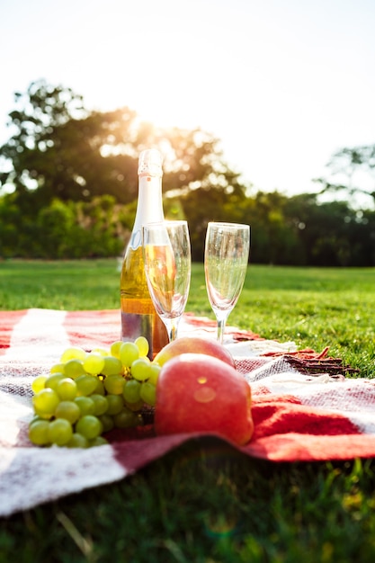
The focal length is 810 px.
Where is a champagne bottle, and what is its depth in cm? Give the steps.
Pixel: (134, 261)
Opposite edges: (148, 149), (150, 358)
Size in pixels = √((150 - 148)² + (358 - 149)²) = 209 px
Physical size ≈ 28.9 cm
Distance = focal length × physical size / size in pixels = 810 × 28.9 / 209 = 112.0 cm
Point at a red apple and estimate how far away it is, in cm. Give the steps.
Pixel: (203, 398)
Opposite edges: (157, 382), (252, 418)
Size in pixels = √((252 - 157)² + (418 - 382)²) = 102 px
Physical size ≈ 10.1 cm
Distance = focal length × physical size / size in pixels = 810 × 10.1 / 102 = 80.2 cm
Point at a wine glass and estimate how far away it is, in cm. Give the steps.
Pixel: (225, 267)
Opposite edges: (219, 342), (228, 223)
Size in pixels = √((228 - 219)² + (342 - 223)²) = 119 px
Physical size ≈ 14.8 cm
Distance = focal length × physical size / size in pixels = 810 × 14.8 / 119 = 100.7 cm
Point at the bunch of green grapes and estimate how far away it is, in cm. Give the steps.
Pixel: (93, 394)
Opposite edges: (29, 431), (152, 361)
Size in pixels = √((152 - 29)² + (431 - 361)²) = 142 px
Physical size ≈ 15.1 cm
Distance = focal length × physical size / size in pixels = 810 × 15.1 / 142 = 86.1 cm
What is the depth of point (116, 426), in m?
0.882
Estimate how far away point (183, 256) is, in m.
0.998
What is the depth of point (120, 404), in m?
0.874
